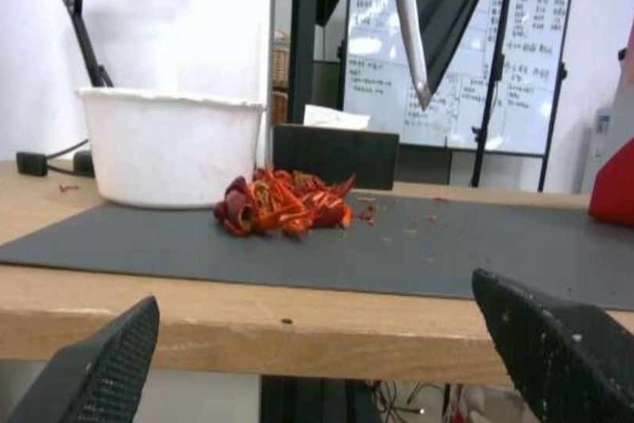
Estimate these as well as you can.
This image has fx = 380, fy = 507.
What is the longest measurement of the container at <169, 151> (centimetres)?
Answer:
That's around 17.7 cm.
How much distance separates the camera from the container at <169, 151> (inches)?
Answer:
Roughly 14.8 in.
